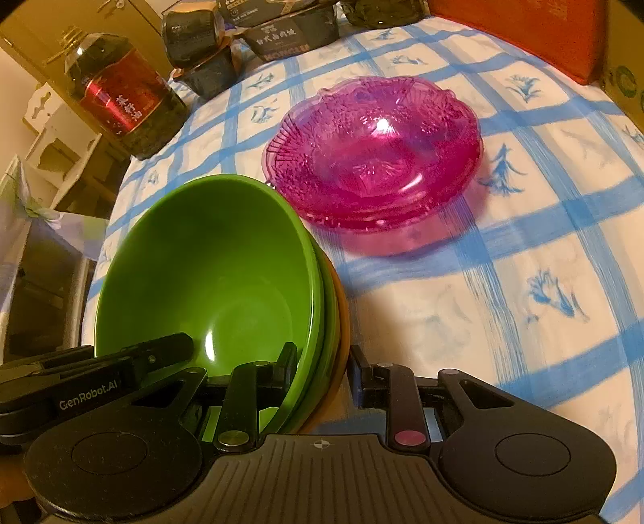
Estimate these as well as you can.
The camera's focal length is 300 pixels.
6.3 inches — is the point at (406, 112) closer than that to the camera?
(A) Yes
(B) No
-> B
Tell me how far into the scene the point at (190, 405) sits, measured from the camera.
(A) 5.6 inches
(B) 2.7 inches
(C) 1.9 inches
(D) 3.9 inches
-> B
Is it the point at (281, 148) or the point at (250, 124) that's closer to the camera?
(A) the point at (281, 148)
(B) the point at (250, 124)
-> A
how far is the point at (250, 124) from the point at (190, 405) in real life
(A) 8.0 inches
(B) 32.9 inches
(C) 16.2 inches
-> C
is the point at (496, 167) further away than 3.5 inches from cam
(A) Yes
(B) No
-> A
